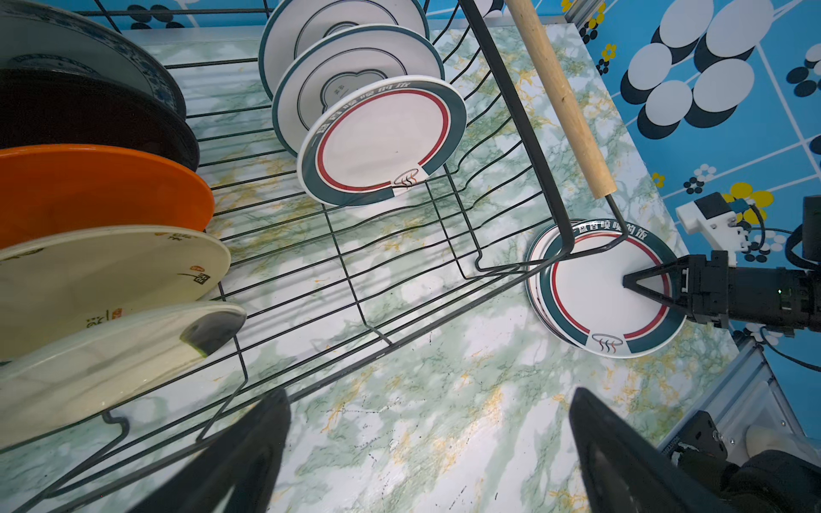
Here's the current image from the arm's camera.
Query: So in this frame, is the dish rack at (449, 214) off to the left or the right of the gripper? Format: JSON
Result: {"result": "right"}
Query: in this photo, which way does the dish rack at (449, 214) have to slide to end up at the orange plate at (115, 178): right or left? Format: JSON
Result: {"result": "left"}
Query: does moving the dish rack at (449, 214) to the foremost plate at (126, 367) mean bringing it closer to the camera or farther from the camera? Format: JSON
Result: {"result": "closer"}
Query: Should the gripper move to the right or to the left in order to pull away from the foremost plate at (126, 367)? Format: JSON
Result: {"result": "right"}
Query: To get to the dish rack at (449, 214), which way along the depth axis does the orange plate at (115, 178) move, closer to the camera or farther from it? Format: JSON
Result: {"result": "farther"}
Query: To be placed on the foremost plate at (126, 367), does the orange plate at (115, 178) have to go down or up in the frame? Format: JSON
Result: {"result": "down"}
